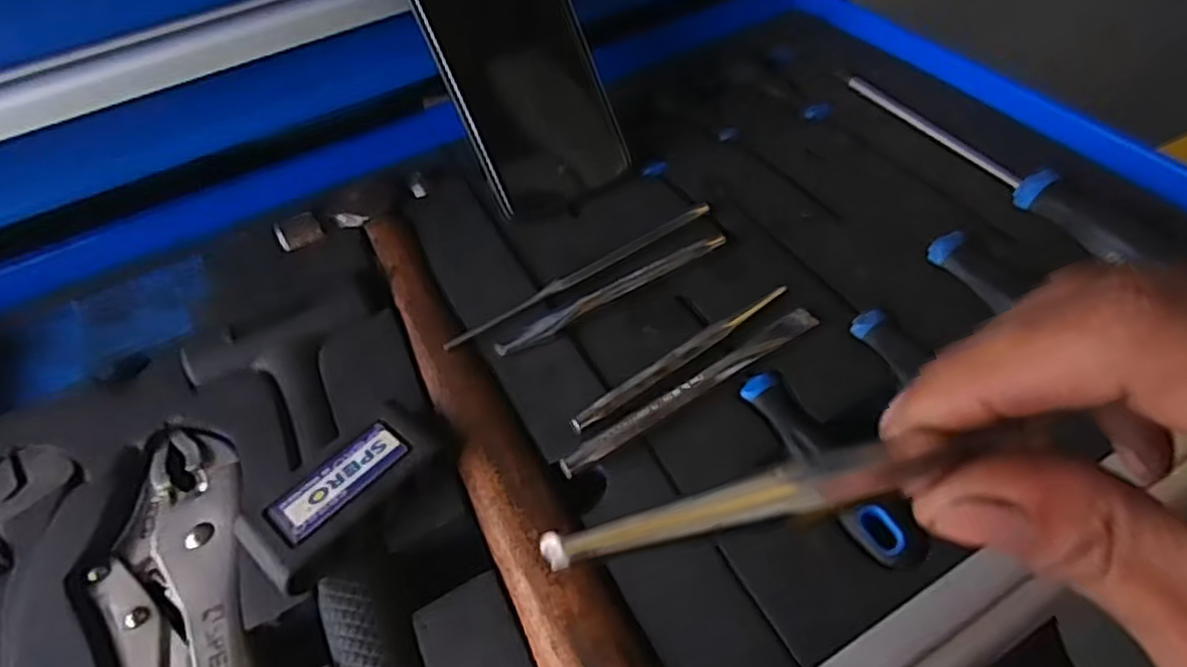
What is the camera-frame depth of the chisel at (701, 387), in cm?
30.3
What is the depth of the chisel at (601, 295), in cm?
34.6
